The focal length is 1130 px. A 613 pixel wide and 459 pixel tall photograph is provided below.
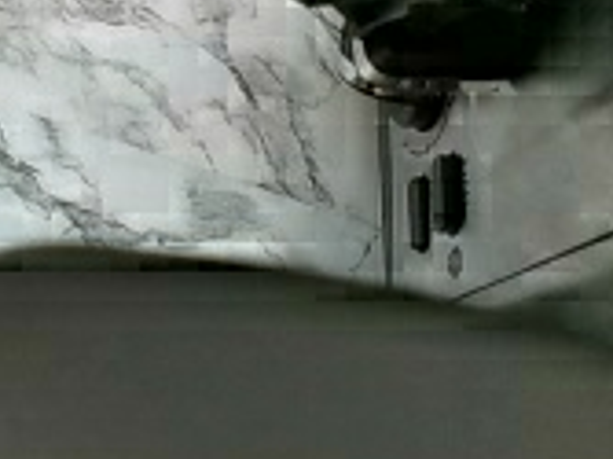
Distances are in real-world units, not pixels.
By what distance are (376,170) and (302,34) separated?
0.040 meters

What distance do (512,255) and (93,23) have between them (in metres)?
0.132

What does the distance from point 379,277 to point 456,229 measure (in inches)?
2.54

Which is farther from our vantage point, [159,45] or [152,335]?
[159,45]

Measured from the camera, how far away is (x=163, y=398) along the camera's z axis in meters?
0.045

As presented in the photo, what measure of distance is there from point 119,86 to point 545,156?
125 millimetres

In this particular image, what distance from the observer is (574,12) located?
18.4cm

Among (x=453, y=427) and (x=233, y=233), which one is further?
(x=233, y=233)

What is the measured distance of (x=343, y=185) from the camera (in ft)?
0.941

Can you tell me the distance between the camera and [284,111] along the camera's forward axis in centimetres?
28.7

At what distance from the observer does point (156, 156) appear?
27.6cm

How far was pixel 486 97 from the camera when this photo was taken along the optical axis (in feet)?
0.699

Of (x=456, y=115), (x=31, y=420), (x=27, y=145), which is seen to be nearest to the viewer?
(x=31, y=420)

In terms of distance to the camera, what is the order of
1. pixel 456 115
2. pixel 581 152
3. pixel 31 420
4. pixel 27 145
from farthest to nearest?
pixel 27 145 > pixel 456 115 > pixel 581 152 > pixel 31 420

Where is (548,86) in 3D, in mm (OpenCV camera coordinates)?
(39, -23, 190)

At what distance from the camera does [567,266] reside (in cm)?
18.2

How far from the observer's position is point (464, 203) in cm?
21.9

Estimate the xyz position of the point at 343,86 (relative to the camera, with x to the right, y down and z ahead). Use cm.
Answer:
(0.9, -3.7, 29.3)

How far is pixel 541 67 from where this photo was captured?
193 mm

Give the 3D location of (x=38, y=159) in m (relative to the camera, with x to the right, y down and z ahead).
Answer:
(-0.065, -0.017, 0.269)

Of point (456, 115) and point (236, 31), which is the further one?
point (236, 31)

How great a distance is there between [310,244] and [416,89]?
64mm

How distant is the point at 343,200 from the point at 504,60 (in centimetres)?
9.0
